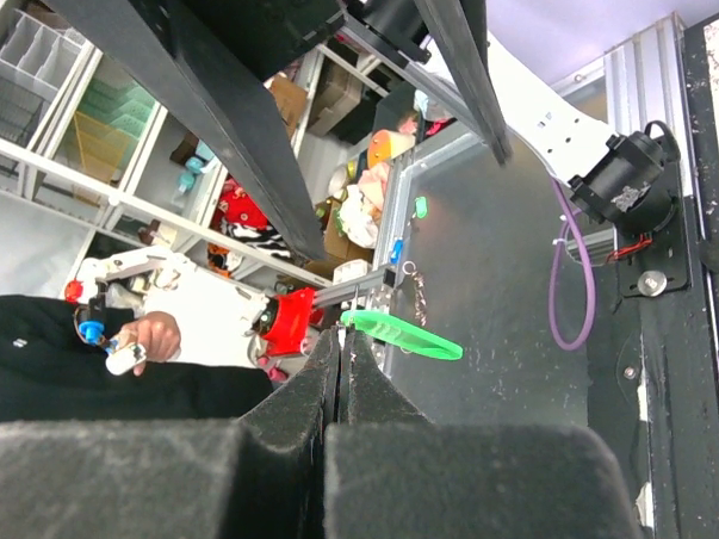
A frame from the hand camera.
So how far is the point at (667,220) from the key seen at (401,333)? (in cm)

About 47.8 cm

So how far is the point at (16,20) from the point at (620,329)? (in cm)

About 236.0 cm

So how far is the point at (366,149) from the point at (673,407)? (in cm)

About 238.3 cm

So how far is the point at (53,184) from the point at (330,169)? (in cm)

About 141.5 cm

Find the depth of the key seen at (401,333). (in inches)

About 6.3 in

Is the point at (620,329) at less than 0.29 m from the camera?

No

